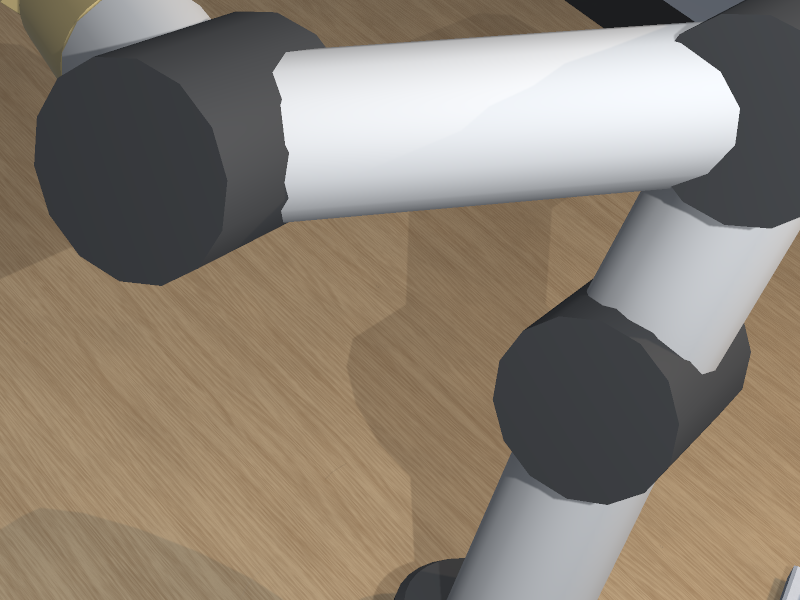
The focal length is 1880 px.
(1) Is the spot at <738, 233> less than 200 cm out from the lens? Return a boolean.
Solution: True
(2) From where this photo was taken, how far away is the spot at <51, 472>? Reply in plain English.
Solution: The spot at <51, 472> lies at roughly 98.4 cm from the camera.
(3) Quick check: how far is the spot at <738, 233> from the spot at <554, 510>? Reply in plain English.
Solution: Taking depth into account, the spot at <738, 233> and the spot at <554, 510> are 16.4 cm apart.
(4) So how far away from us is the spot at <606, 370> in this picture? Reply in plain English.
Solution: In this image, the depth of the spot at <606, 370> is roughly 81.1 cm.
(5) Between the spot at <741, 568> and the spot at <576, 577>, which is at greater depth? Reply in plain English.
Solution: Between the spot at <576, 577> and the spot at <741, 568>, the one that lies farther from the camera is the spot at <741, 568>.
